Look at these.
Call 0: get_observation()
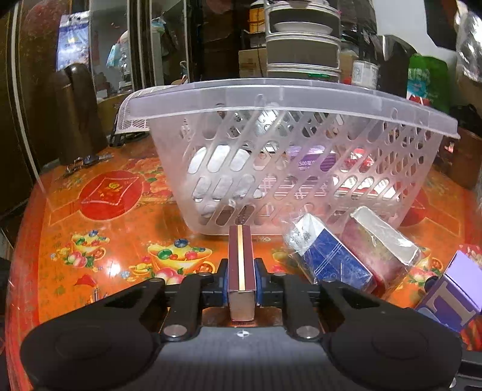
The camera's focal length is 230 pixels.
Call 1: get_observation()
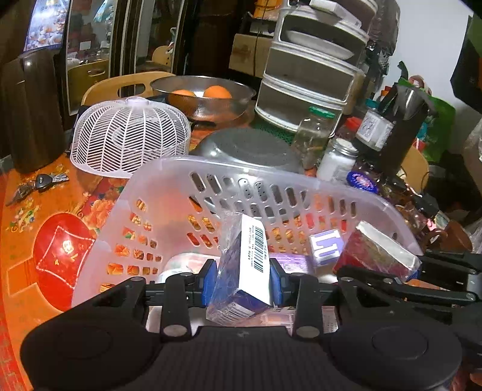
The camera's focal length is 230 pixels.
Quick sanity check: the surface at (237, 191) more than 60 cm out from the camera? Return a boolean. false
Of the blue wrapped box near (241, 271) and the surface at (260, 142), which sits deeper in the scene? the surface at (260, 142)
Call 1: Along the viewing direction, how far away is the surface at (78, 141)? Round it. 26 cm
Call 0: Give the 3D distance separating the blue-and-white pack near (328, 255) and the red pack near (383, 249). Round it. 4 cm
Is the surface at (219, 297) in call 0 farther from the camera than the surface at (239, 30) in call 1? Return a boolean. false
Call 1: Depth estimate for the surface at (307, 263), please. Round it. 24 cm
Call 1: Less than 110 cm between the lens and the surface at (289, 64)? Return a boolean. true
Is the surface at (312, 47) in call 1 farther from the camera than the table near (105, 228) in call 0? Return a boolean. true
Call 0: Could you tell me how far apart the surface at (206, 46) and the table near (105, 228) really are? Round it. 125 cm
